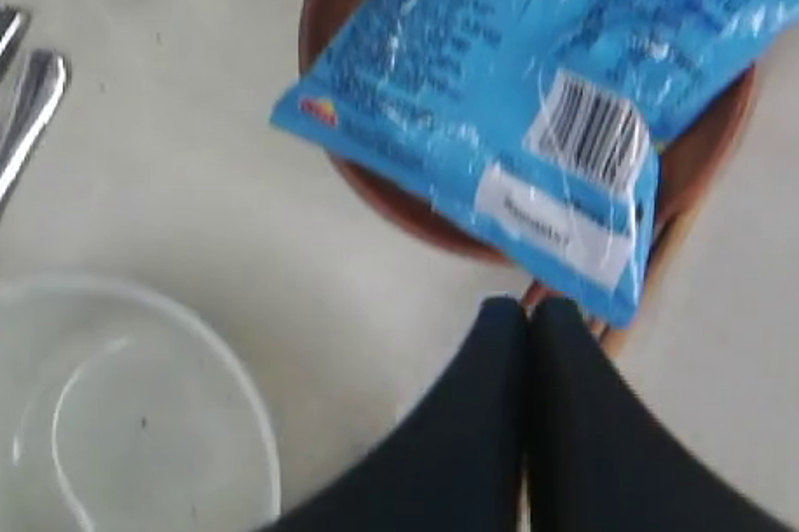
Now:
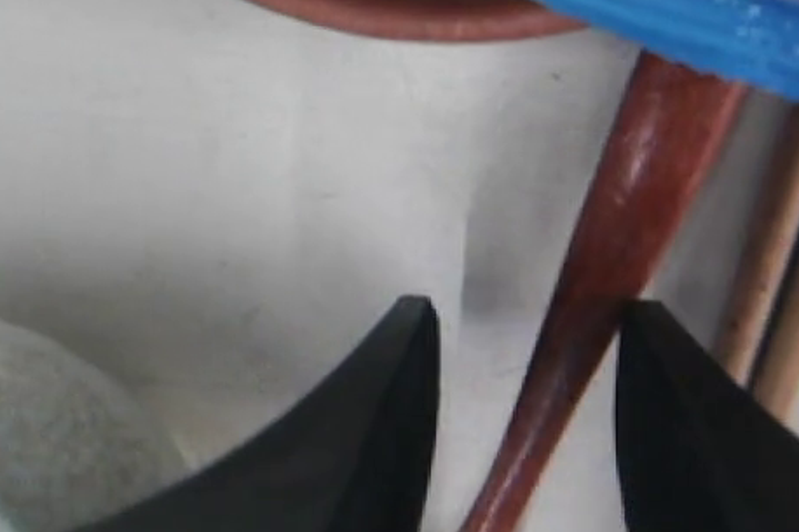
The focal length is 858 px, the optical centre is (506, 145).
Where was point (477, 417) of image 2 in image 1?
hidden
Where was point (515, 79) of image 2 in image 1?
[474, 279]
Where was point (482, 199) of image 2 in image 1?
[442, 333]
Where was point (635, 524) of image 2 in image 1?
on the gripper
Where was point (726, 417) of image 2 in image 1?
on the gripper
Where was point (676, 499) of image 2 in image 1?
on the gripper
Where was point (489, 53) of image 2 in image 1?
[465, 264]
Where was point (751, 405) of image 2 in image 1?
on the gripper
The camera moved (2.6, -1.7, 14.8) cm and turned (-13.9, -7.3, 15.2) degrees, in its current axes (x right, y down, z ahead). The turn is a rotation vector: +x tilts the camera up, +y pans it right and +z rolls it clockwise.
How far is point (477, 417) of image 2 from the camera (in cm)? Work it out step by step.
Same point in image 1: hidden, so can't triangulate
Depth ≈ 14.6 cm
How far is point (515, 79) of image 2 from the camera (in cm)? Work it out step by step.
Same point in image 1: (474, 279)
Lens distortion: small
Corrected for the turn = (474, 279) rotated by (13.9, 7.3, -15.2) degrees = (591, 61)
Parallax in x = 591 - 515 = 76 px
Pixels from centre = 591 - 506 = 85 px
Depth = (focal length * move right - pixels from centre * move ahead) / parallax = (858 * 2.6 - 85 * 14.8) / 76 = (2230.8 - 1258) / 76 = 972.8 / 76 = 12.8 cm
